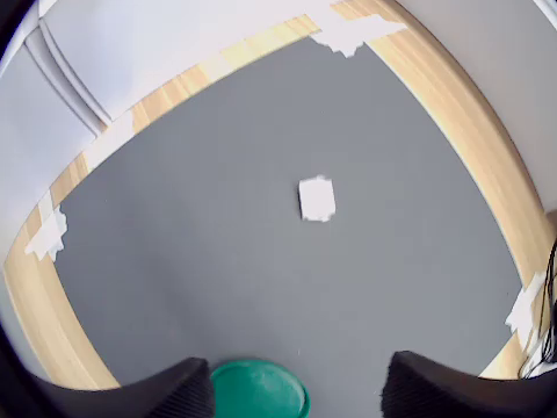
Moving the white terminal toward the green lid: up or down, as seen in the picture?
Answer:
down
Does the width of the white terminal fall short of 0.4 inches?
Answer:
no
